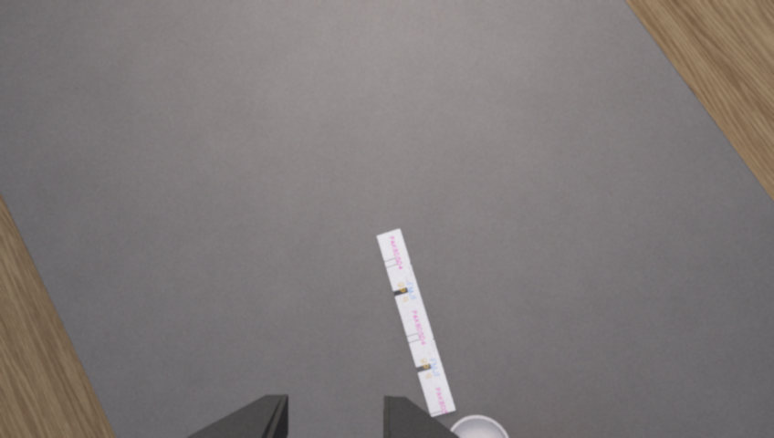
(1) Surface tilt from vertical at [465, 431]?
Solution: 90 degrees.
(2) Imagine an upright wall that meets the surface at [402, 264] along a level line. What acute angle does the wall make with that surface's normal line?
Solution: 0 degrees.
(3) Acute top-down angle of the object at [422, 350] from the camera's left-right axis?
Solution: 73 degrees.
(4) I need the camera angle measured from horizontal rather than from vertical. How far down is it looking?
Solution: 80 degrees.
